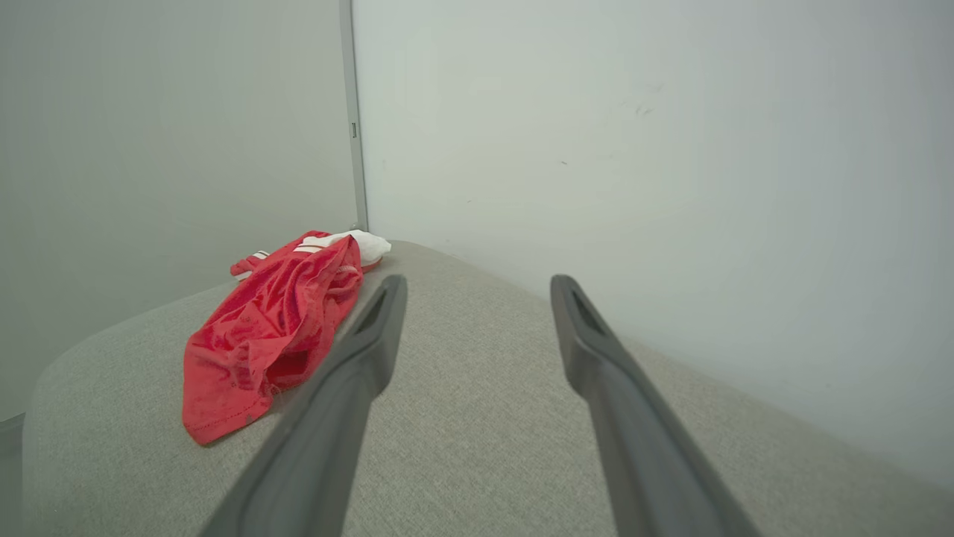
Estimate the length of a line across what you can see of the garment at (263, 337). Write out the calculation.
Actual span ≈ 24.4 cm
Edges: (192, 437), (331, 244)
Span in pixels = √((331 - 192)² + (437 - 244)²) = 238 px
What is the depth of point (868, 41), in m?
0.336
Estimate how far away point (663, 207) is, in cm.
50.8
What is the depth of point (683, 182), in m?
0.484
